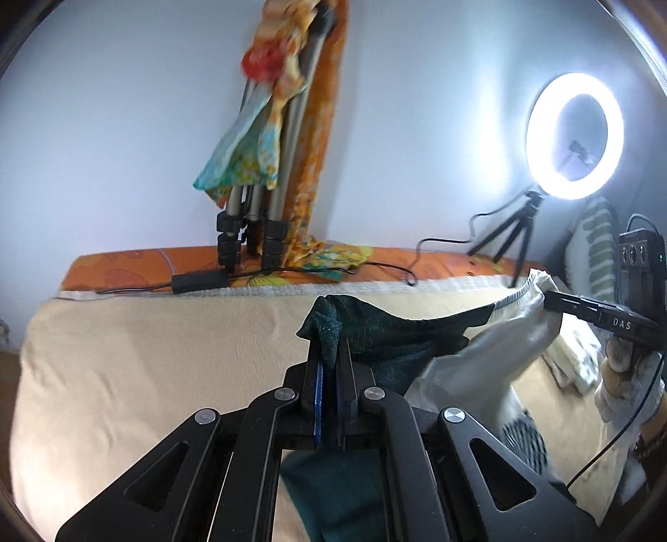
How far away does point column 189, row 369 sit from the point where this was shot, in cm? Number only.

18.6

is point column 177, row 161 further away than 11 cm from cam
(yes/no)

Yes.

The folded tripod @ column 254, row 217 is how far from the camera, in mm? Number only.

260

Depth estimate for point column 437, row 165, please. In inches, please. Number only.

12.8

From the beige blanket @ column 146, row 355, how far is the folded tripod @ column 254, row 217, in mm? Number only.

178

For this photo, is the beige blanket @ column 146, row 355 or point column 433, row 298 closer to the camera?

beige blanket @ column 146, row 355

